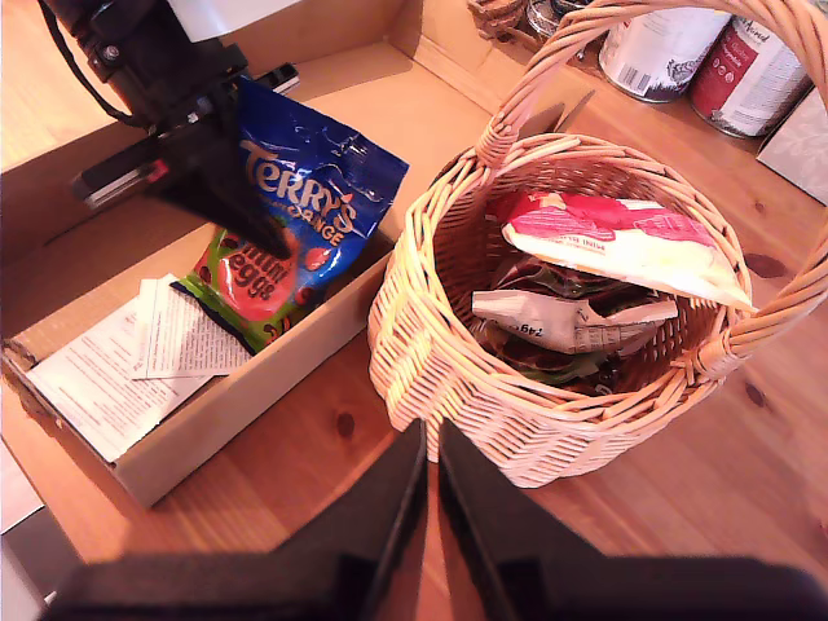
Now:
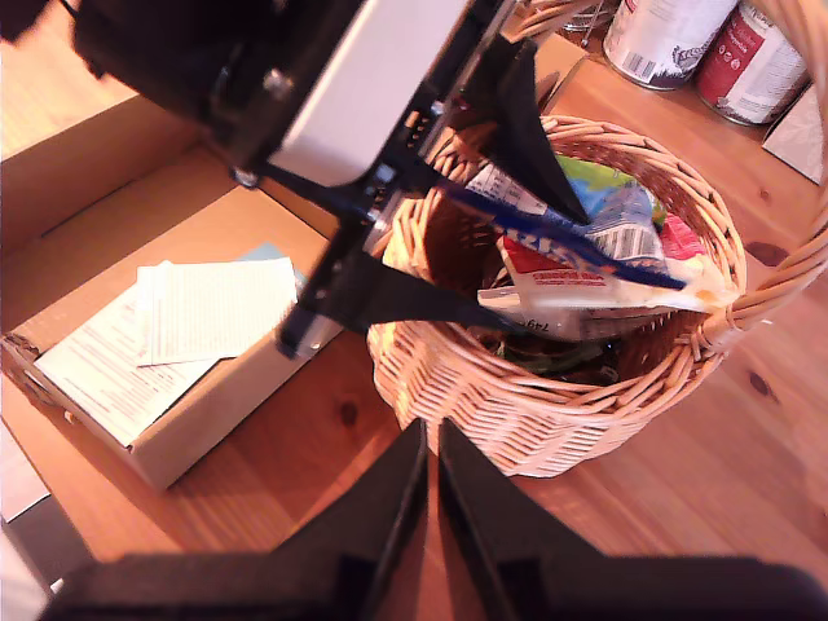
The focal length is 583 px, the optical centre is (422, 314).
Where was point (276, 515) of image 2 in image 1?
[271, 528]
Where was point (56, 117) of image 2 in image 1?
[55, 129]
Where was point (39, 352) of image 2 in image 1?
[35, 360]
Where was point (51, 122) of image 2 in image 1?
[49, 135]
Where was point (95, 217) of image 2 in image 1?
[93, 229]
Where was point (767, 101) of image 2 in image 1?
[761, 114]
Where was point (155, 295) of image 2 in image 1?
[153, 307]
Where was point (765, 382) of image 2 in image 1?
[760, 393]
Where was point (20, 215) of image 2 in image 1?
[18, 227]
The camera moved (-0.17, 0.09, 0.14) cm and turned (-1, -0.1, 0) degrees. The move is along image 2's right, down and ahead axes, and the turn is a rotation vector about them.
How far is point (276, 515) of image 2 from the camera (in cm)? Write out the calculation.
Match in image 1: (271, 528)
Lens distortion: small
With the camera's turn undone = (271, 528) rotated by (1, 0.1, 0) degrees = (273, 516)
Disparity in x = 273 - 276 = -3 px, too small to triangulate
Estimated depth ~ 32.9 cm
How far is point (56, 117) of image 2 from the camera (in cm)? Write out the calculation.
Match in image 1: (55, 129)
Lens distortion: small
With the camera's turn undone = (55, 129) rotated by (1, 0.1, 0) degrees = (54, 118)
Disparity in x = 54 - 56 = -2 px, too small to triangulate
Estimated depth ~ 45.9 cm
